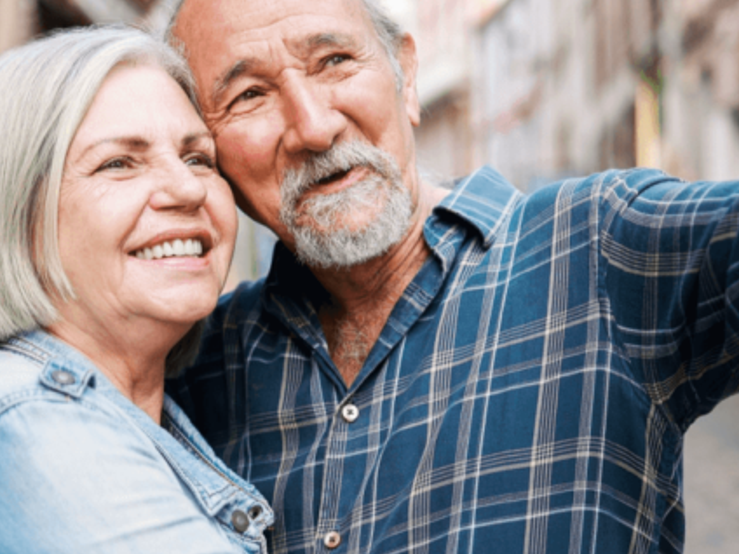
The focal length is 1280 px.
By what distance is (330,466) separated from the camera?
1772 mm

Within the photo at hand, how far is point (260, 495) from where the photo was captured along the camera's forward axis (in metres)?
1.64

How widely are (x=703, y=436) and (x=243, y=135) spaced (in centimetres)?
821

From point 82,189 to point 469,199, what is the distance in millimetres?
569

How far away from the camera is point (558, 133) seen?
117 feet

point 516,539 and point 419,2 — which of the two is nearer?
point 516,539

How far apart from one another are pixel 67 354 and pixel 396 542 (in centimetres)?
48

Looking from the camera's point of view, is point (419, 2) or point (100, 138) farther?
point (419, 2)

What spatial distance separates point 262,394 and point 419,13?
59.9 meters

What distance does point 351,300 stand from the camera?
199 cm

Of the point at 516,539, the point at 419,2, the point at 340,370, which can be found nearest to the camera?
the point at 516,539

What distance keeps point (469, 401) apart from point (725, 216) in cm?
42

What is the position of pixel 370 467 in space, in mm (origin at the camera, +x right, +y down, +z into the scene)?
(2, 257, 1737)

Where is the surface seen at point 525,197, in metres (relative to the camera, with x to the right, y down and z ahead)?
(0.23, -0.12, 1.89)

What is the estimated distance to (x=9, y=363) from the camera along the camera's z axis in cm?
145

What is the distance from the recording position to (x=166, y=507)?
130cm

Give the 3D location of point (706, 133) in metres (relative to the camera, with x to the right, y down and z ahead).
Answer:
(5.13, -2.19, 19.11)

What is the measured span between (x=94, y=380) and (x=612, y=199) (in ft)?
2.32

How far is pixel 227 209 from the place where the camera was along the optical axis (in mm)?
1769

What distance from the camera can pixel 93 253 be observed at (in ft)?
5.26

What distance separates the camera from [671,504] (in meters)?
1.72

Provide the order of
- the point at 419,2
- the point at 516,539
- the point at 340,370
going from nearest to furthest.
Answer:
the point at 516,539, the point at 340,370, the point at 419,2

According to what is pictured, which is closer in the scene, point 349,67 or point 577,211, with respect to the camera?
point 577,211
